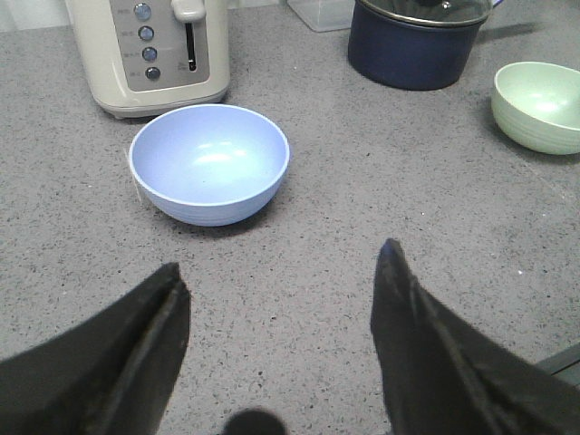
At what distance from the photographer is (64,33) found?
614mm

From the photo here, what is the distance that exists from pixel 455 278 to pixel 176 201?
23.2 cm

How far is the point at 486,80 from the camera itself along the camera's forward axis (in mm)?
598

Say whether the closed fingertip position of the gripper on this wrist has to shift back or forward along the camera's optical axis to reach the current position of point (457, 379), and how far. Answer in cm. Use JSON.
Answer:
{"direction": "back", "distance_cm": 4.4}

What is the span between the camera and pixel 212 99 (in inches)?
19.53

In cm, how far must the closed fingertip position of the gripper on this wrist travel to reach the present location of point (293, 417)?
20.1

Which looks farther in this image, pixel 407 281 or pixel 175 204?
pixel 175 204

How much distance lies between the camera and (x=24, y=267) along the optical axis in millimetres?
351

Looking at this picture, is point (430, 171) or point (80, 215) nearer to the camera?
point (80, 215)

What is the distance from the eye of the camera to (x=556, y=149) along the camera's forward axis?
0.457 meters

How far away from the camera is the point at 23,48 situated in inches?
22.86

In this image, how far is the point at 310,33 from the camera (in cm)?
66.3

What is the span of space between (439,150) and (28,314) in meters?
0.407

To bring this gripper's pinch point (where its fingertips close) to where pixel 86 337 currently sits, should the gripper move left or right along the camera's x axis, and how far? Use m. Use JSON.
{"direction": "left", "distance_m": 0.033}

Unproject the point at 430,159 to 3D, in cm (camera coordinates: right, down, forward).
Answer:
(14.8, -4.3, 47.5)

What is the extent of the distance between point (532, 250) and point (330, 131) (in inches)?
9.07

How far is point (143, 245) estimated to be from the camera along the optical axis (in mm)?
374

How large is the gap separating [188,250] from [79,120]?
222 millimetres

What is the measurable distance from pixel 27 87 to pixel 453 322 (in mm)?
568

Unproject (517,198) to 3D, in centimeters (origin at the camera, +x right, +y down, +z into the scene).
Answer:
(22.3, -0.1, 44.1)

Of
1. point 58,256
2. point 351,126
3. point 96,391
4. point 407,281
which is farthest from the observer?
point 351,126

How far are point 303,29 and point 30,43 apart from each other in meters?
0.371

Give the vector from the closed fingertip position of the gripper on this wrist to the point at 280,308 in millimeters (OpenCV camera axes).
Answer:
(-7, 50, 224)

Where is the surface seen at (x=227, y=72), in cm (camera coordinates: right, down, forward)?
(-7.0, -14.1, 50.0)

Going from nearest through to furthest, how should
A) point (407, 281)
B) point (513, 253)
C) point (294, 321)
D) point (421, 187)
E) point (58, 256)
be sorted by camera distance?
point (407, 281), point (294, 321), point (58, 256), point (513, 253), point (421, 187)

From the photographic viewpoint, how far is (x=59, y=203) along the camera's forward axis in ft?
1.311

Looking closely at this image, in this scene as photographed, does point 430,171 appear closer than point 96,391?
No
